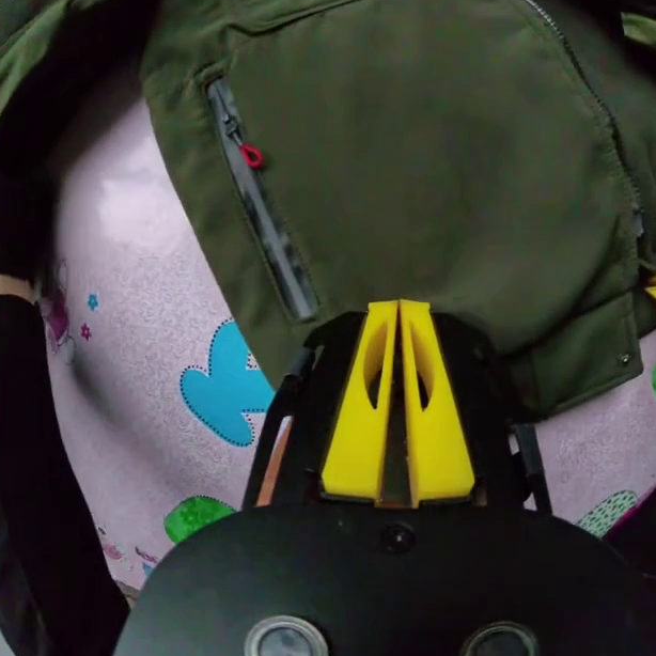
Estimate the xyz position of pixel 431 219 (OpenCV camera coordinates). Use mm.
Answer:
(53, -58, 146)

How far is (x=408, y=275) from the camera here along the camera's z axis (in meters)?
0.156

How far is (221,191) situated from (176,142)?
50 mm

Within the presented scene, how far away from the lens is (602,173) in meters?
0.113

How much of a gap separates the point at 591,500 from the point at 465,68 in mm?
361

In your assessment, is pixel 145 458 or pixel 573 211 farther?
pixel 145 458

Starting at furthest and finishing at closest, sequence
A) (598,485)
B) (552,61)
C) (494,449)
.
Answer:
1. (598,485)
2. (552,61)
3. (494,449)

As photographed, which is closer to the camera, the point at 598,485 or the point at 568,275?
the point at 568,275

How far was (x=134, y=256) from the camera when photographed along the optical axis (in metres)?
0.203

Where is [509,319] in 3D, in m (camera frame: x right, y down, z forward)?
(0.096, -0.004, 0.141)

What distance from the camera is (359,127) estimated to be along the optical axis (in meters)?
0.141

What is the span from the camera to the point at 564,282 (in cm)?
12.9

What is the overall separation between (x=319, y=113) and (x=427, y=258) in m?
0.102

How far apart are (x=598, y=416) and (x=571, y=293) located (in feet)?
0.411

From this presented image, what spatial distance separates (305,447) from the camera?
2.86 inches

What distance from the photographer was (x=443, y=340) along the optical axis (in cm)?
9.6

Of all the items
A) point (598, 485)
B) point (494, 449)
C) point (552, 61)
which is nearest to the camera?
point (494, 449)

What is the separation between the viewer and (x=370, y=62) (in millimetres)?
130

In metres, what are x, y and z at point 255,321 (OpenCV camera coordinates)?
(-0.042, -0.004, 0.172)

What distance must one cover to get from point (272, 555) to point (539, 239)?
0.583 feet

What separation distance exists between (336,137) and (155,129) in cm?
12.2

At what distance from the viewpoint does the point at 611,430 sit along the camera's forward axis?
166 mm

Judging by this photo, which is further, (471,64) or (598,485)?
(598,485)
